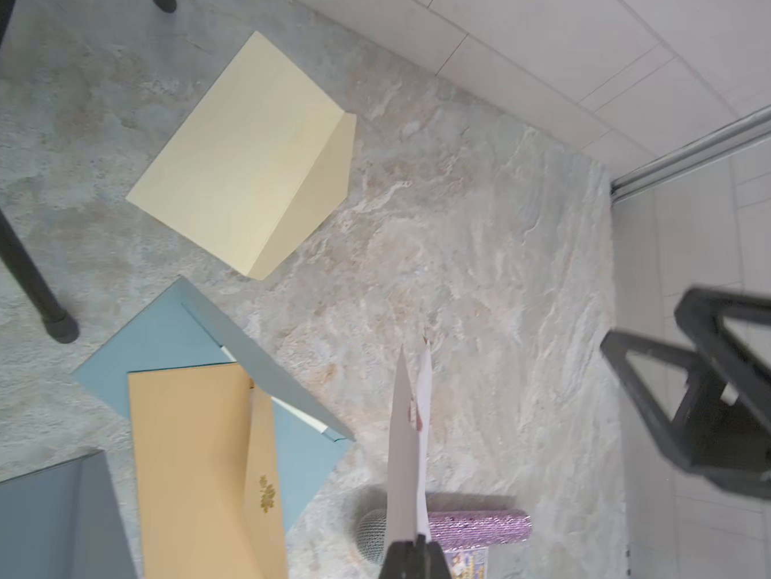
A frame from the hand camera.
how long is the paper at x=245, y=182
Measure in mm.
210 millimetres
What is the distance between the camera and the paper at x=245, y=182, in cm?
37.3 centimetres
